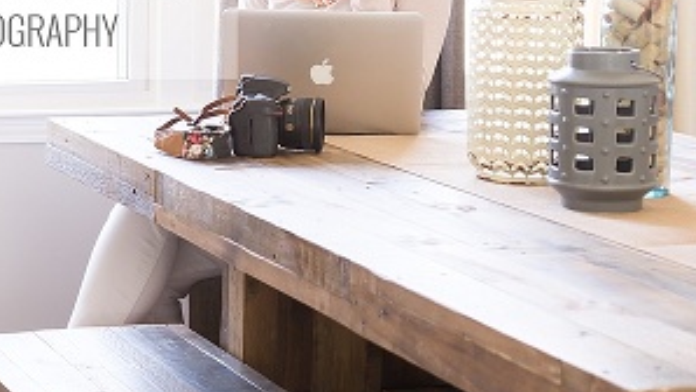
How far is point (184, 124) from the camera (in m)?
2.869
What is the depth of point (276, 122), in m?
2.984
